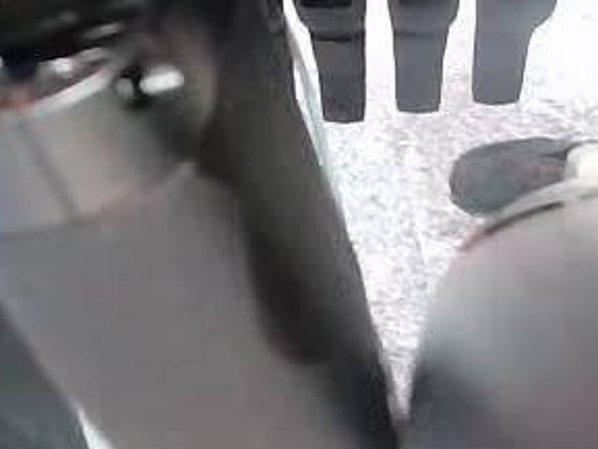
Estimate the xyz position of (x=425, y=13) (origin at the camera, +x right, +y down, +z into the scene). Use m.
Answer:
(0.023, -0.039, 0.110)

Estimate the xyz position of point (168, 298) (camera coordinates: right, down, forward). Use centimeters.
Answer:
(-1.3, 0.7, 6.9)

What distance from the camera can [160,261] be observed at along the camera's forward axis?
0.213ft

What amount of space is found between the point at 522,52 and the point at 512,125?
49.1cm

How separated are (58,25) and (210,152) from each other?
19 millimetres

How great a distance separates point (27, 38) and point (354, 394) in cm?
5.9

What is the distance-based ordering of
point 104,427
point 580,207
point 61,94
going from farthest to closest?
point 580,207
point 104,427
point 61,94

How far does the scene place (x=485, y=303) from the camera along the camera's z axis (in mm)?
87

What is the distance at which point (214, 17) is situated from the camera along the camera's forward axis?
2.39 inches

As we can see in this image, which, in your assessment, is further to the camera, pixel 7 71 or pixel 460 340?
pixel 460 340

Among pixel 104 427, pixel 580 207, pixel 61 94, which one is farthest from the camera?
pixel 580 207

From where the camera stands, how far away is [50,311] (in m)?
0.070

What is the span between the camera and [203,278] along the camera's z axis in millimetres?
67

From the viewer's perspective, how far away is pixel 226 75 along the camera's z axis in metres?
0.061

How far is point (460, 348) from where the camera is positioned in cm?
8.8

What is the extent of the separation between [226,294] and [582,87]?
57.5cm

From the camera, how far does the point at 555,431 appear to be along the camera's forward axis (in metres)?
0.057

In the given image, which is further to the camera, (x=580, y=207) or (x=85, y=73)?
(x=580, y=207)

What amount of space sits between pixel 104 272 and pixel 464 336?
0.049 meters

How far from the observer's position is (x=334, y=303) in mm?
80

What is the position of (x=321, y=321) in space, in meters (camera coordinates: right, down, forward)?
(0.003, 0.012, 0.079)
